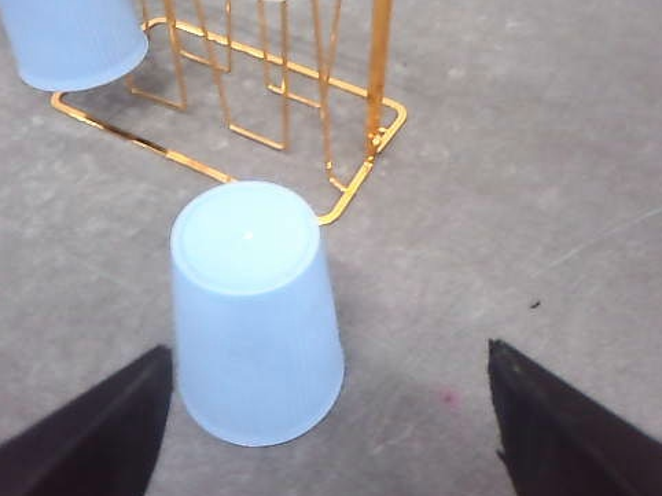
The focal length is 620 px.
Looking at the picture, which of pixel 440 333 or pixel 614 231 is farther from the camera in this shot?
pixel 614 231

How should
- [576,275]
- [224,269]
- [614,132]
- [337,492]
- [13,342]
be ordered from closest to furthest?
[224,269], [337,492], [13,342], [576,275], [614,132]

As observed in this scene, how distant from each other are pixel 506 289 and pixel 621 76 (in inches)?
9.23

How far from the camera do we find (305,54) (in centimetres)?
48.3

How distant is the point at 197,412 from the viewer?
295 millimetres

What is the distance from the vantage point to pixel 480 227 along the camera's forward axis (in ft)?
1.250

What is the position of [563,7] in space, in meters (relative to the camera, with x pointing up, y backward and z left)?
(0.209, -0.533, -0.202)

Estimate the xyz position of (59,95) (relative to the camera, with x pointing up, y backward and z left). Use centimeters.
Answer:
(11.0, -44.4, 19.5)

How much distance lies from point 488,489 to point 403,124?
247 mm

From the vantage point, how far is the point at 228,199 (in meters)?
0.248

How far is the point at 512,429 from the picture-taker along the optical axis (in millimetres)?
111

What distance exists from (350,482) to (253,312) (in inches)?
4.20

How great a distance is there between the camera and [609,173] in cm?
41.1

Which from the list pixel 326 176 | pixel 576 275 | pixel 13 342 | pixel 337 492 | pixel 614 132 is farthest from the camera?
pixel 614 132

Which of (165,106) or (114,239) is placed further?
(165,106)

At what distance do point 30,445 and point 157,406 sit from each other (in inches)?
1.13

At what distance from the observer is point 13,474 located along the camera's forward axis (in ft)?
0.258

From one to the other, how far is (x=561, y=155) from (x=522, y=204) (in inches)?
2.19

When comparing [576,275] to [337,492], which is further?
[576,275]

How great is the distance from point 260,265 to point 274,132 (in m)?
0.215

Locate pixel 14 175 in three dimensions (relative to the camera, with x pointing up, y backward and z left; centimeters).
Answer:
(4.6, -39.5, 20.1)

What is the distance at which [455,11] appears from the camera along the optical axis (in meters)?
0.525

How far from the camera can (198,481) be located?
0.939 ft
